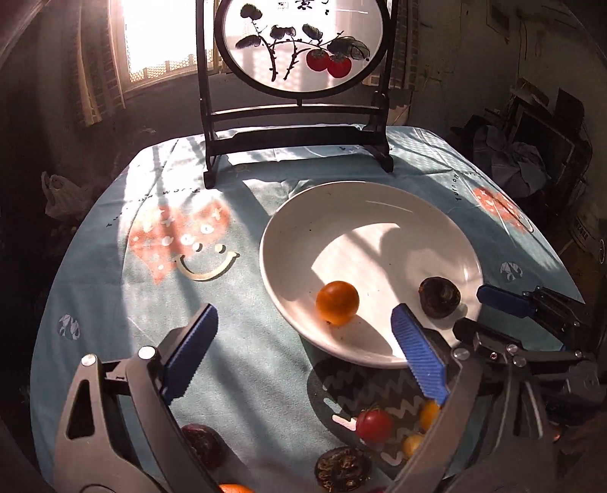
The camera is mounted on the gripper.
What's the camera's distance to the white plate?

11.7 inches

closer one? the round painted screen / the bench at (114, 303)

The bench

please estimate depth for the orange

7.3 inches

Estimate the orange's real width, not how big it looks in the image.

1.5 inches

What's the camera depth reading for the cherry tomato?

5.0 inches

